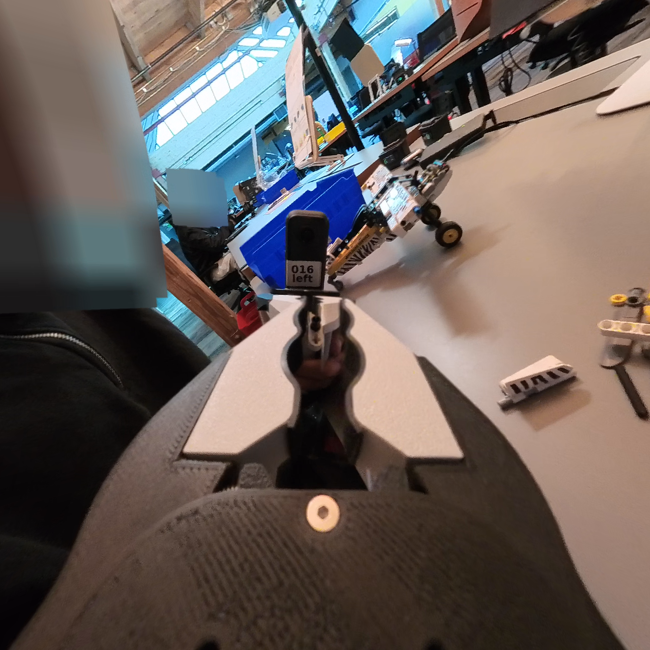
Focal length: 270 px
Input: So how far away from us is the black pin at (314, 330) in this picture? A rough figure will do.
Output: 156 mm
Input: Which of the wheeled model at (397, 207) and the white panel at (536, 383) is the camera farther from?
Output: the wheeled model
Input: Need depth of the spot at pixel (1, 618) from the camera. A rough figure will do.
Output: 122 mm
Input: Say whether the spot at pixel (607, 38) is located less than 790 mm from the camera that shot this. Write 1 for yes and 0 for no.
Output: 0
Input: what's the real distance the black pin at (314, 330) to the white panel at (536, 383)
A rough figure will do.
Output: 142 mm
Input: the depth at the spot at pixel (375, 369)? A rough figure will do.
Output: 88 mm
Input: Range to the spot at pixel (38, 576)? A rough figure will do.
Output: 137 mm
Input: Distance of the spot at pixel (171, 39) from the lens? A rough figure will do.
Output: 4524 mm
